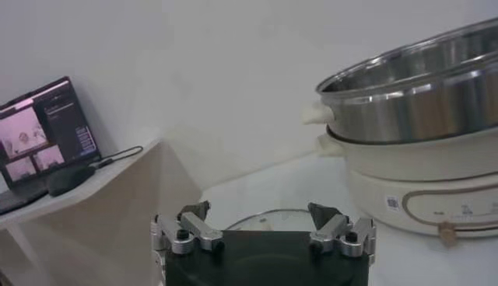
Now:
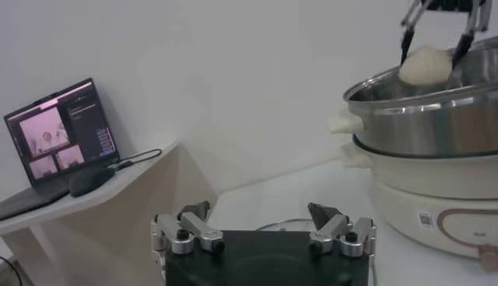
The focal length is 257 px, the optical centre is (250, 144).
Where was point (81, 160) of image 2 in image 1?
[61, 160]
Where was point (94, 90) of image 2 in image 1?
[71, 88]
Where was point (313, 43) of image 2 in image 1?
[290, 38]
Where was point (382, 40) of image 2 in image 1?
[356, 33]
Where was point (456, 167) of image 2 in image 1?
[415, 151]
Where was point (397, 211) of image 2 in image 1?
[368, 196]
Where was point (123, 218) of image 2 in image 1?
[107, 218]
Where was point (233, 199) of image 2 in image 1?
[217, 193]
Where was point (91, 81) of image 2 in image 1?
[67, 80]
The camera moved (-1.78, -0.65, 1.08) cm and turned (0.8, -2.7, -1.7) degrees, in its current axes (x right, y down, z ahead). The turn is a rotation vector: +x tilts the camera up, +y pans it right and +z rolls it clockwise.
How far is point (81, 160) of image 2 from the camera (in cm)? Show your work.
Match in image 1: (61, 160)
Lens distortion: small
With the camera's turn undone = (61, 160) rotated by (-0.8, 2.7, 1.7) degrees = (78, 158)
Disparity in x = 78 − 81 = -3 px, too small to triangulate
Depth by eye ≈ 78.9 cm
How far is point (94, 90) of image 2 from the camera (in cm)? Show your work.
Match in image 1: (71, 88)
Lens distortion: small
With the camera's turn undone = (71, 88) rotated by (-0.8, 2.7, 1.7) degrees = (91, 88)
Disparity in x = 91 − 94 = -3 px, too small to triangulate
Depth by eye ≈ 74.5 cm
